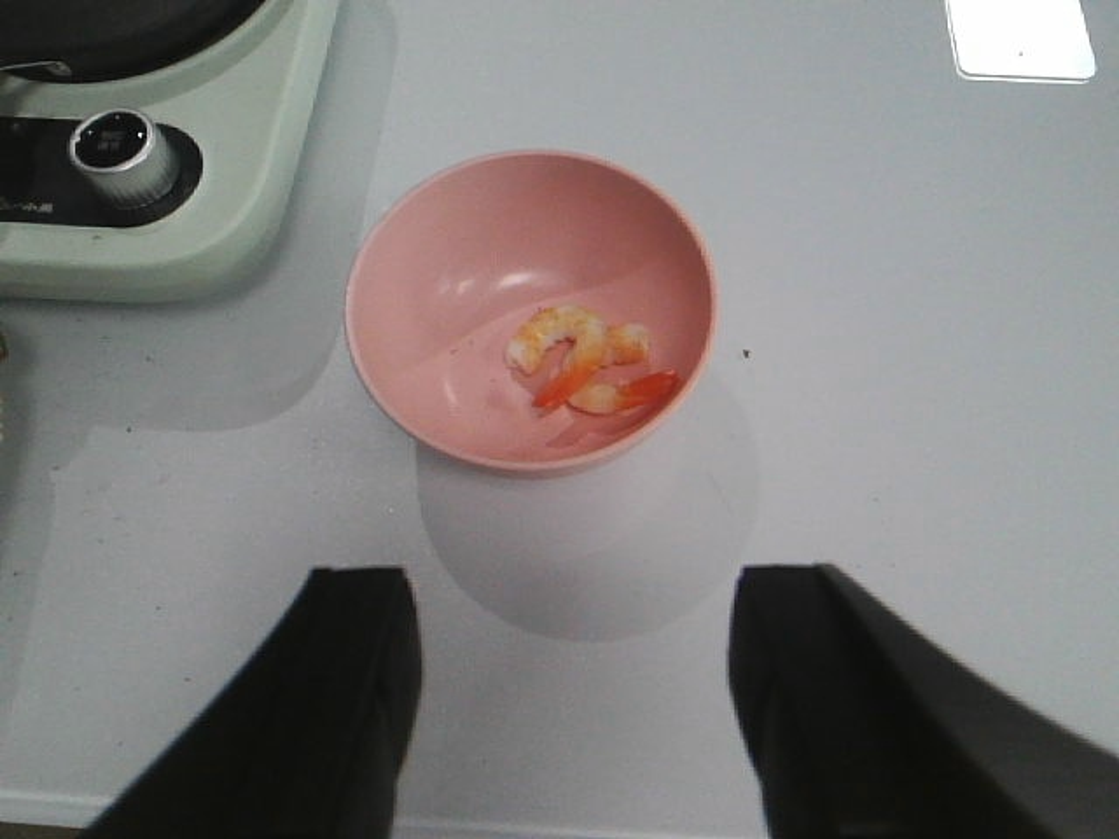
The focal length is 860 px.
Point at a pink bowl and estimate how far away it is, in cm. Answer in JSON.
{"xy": [514, 235], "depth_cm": 35.9}
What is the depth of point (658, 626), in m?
0.319
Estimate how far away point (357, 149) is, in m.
0.417
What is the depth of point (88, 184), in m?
0.333
